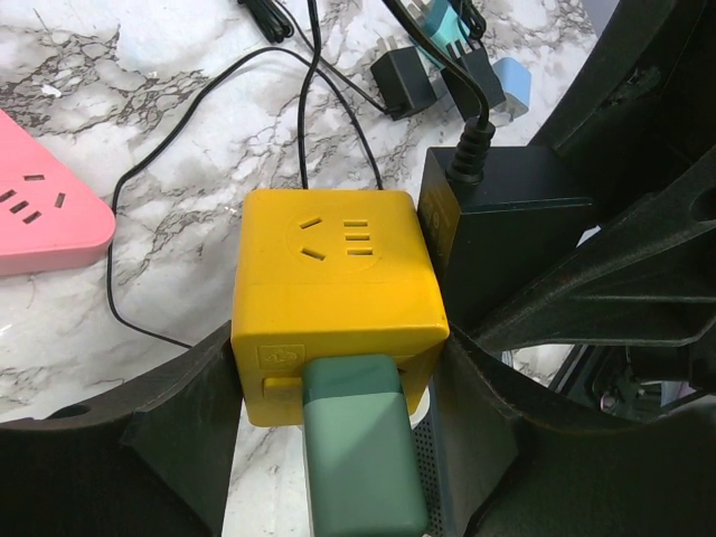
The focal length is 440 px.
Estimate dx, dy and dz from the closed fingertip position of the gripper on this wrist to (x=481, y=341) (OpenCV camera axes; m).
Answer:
(0.048, 0.004, 0.001)

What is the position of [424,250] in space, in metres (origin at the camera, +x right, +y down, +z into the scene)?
(0.019, -0.007, 0.134)

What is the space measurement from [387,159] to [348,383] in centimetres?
27.4

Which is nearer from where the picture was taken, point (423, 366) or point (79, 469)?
point (79, 469)

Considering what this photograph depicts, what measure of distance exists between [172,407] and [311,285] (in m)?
0.048

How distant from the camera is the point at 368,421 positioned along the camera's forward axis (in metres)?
0.107

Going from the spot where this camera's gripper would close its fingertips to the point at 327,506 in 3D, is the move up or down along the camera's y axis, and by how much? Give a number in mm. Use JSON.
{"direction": "down", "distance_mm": 32}

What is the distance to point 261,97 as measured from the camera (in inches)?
11.83

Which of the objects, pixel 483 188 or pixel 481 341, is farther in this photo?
pixel 481 341

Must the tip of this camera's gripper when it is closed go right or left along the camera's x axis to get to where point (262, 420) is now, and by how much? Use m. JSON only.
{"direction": "left", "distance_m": 0.026}

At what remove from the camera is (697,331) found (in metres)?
0.149

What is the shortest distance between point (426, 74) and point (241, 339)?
0.358 metres

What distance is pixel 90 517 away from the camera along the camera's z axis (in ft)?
0.206

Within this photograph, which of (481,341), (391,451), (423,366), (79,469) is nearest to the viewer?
(79,469)

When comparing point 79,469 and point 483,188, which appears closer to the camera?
point 79,469

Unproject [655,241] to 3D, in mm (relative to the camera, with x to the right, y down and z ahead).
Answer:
(81, -9, 119)

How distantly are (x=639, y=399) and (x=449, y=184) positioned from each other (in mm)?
533

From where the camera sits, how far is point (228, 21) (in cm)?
29.5

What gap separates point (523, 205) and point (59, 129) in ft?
0.793

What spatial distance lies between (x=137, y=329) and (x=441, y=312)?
7.33 inches

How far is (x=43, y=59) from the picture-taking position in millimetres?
231

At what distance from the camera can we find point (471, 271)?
13.1 centimetres

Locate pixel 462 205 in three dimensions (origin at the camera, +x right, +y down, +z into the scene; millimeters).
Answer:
(27, -18, 116)

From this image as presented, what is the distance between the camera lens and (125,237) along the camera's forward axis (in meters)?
0.243

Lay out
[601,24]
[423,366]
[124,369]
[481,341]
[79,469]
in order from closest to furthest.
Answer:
[79,469] < [423,366] < [481,341] < [124,369] < [601,24]

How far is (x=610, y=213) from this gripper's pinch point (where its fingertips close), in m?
0.120

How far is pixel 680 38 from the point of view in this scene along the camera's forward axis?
0.428ft
